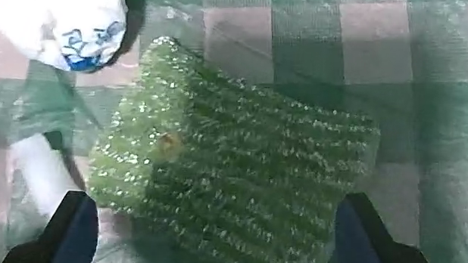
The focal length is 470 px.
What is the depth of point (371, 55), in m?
0.19
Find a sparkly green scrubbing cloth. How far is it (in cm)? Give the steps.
Position in the image: (245, 171)
Opposite edges: (196, 250), (261, 87)
Apparent span = √((261 - 196)² + (250 - 87)²) = 175 px
Actual span ≈ 7.1 cm
Depth = focal length · actual span / apparent span = 470 · 7.1 / 175 = 19.1 cm
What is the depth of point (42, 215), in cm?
19.5
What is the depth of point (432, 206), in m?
0.17
